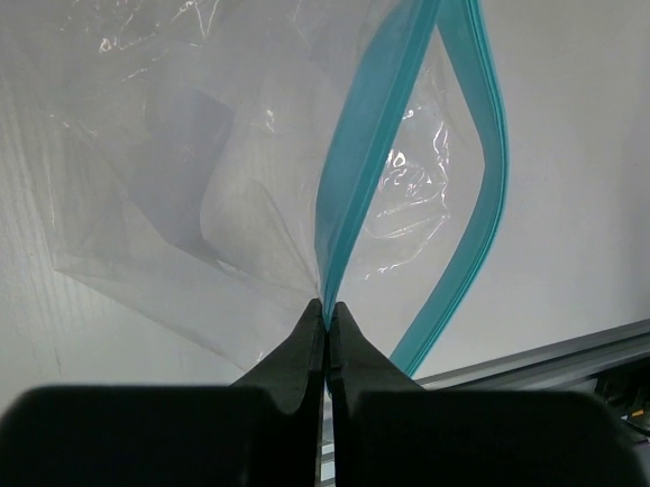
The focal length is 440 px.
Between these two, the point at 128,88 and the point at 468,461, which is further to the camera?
the point at 128,88

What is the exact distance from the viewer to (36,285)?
240 millimetres

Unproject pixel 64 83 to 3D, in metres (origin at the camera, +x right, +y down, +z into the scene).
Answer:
(-0.126, -0.077, 0.214)

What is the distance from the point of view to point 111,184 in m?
0.235

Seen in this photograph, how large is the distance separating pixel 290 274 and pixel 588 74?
0.268 meters

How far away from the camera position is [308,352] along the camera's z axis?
3.77 inches

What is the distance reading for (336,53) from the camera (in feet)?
0.833

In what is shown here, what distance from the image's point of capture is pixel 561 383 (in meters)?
0.441

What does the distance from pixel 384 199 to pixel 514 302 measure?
171 millimetres

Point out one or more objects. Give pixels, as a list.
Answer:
- zipper (363,147)

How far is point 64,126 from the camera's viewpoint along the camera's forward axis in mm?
220

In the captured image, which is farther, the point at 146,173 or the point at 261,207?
the point at 261,207

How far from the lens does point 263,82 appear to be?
245 millimetres

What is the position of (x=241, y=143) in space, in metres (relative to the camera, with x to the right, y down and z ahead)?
(-0.047, -0.057, 0.252)

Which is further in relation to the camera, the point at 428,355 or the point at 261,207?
the point at 428,355

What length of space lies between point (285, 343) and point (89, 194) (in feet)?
0.596

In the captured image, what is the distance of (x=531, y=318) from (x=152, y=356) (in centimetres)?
31.8

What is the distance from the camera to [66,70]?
21.3cm
